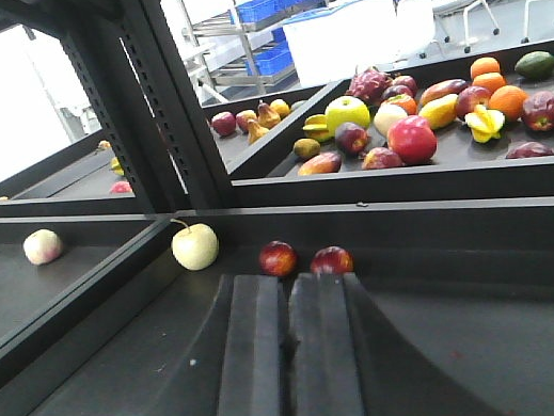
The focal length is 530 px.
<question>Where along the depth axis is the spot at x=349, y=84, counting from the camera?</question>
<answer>161 centimetres.</answer>
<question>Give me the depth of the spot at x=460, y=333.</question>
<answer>62 centimetres.</answer>
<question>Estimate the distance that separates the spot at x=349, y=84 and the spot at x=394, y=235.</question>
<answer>90 centimetres.</answer>
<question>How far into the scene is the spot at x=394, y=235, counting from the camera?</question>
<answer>81 centimetres.</answer>
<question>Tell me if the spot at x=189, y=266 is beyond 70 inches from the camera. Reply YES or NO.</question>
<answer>NO.</answer>
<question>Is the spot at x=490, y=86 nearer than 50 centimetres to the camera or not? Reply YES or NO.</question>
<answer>NO.</answer>
